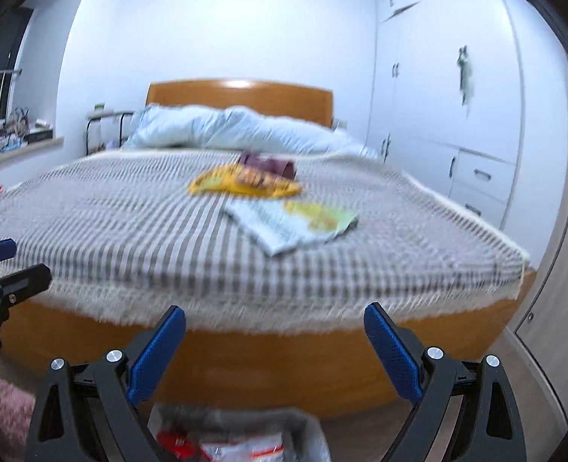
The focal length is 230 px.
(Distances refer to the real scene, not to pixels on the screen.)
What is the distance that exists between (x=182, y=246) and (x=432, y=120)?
5.436 ft

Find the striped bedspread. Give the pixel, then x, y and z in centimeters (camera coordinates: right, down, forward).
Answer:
(126, 217), at (-18.3, -1.7, 22.5)

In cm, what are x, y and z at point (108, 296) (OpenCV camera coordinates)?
(-14.1, 5.1, 14.1)

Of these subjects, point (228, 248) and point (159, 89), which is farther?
point (159, 89)

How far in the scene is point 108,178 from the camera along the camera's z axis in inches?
16.65

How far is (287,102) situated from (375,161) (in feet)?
4.46

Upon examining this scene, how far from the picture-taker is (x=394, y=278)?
0.20m

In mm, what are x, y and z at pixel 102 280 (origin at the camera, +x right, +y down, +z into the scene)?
(-147, 39, 143)

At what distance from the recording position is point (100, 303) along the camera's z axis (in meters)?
0.14

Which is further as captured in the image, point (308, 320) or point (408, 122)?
point (408, 122)

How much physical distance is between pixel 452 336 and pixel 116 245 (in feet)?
1.33

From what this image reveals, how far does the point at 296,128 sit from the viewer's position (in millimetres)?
989

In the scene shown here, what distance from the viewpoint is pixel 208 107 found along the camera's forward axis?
5.835ft

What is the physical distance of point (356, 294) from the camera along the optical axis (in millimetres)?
184

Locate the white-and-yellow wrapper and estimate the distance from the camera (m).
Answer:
(296,223), 0.248 m

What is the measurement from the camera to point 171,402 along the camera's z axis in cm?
20.3

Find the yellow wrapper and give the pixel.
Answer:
(245, 183)

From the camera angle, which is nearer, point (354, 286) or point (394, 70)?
point (354, 286)

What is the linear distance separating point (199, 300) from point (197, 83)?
7.146 ft

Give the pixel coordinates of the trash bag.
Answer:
[314,444]

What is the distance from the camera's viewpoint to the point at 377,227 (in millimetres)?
305
